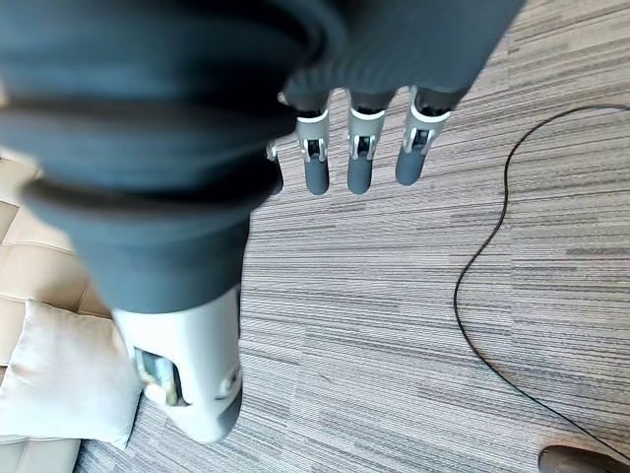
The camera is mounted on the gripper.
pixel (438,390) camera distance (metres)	0.61
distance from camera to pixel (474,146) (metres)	0.73
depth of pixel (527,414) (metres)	0.53
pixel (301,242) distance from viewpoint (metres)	0.91
